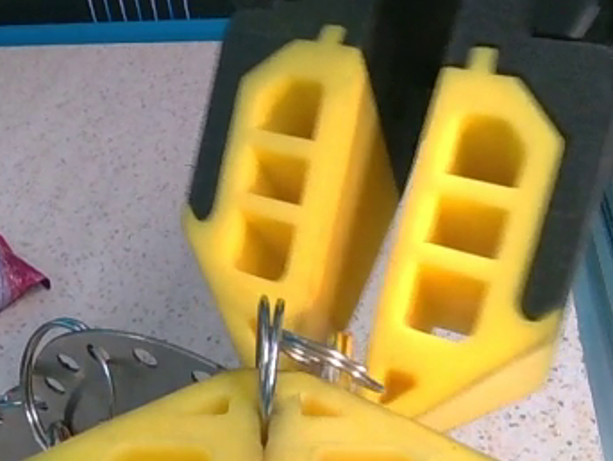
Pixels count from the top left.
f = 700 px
In this picture, how far from the camera is point (451, 234)?
Approx. 111 millimeters.
Do you think point (331, 165) or point (585, 388) is closer to the camera?
Point (331, 165).
please estimate depth for point (413, 209)
Approx. 106 millimeters.
What's the depth of point (292, 431) in this frame?
Approx. 77 millimeters.
I want the one farther from the camera, point (320, 427) or point (612, 402).
Point (612, 402).
